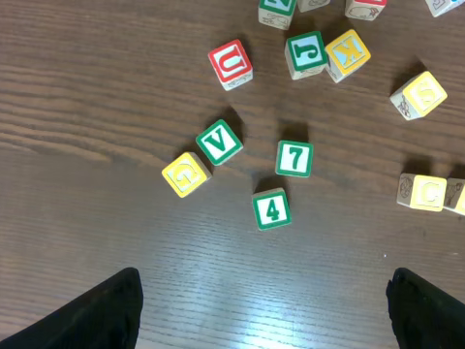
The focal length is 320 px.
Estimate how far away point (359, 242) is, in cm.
31.2
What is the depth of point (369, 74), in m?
0.30
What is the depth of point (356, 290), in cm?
31.4
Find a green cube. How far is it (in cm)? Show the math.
Position in the image: (295, 151)
Opposite edges: (277, 157), (312, 161)
Size in pixels = √((312 - 277)² + (161 - 157)²) = 35 px
True size ≈ 3.1 cm
Distance from the camera = focal length · true size / size in pixels = 320 · 3.1 / 35 = 28.3 cm
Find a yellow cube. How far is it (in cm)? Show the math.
Position in the image: (186, 174)
Opposite edges: (171, 185), (201, 162)
Size in pixels = √((201 - 171)² + (185 - 162)²) = 38 px
True size ≈ 3.3 cm
Distance from the camera = focal length · true size / size in pixels = 320 · 3.3 / 38 = 27.8 cm
